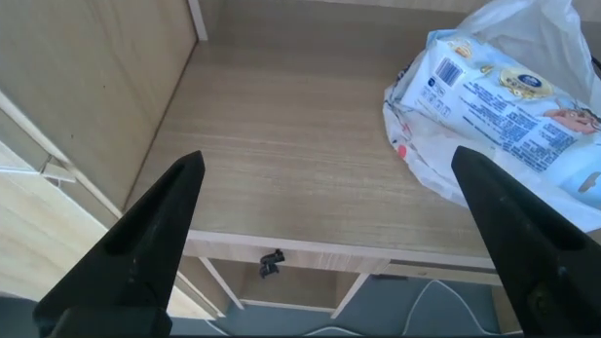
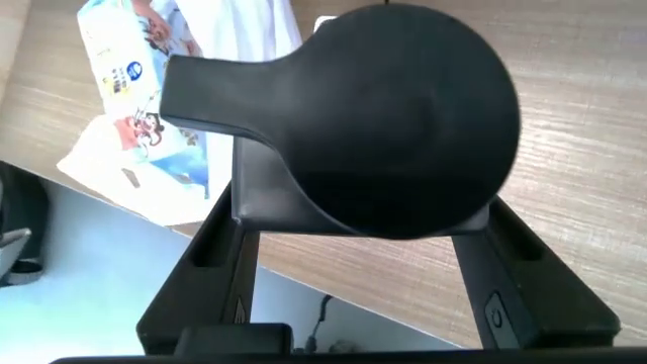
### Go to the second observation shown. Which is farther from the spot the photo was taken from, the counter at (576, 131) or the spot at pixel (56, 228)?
The spot at pixel (56, 228).

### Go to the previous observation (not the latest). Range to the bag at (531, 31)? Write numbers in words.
Forty-two centimetres.

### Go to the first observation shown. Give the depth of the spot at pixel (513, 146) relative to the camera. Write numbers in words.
Thirty-four centimetres.

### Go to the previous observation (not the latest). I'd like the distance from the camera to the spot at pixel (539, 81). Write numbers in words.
Thirty-five centimetres.

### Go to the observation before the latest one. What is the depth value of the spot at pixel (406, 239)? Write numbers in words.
Thirty-five centimetres.

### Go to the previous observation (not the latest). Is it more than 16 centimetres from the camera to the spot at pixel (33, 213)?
Yes.

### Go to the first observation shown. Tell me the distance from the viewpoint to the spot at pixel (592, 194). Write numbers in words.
Thirty-three centimetres.

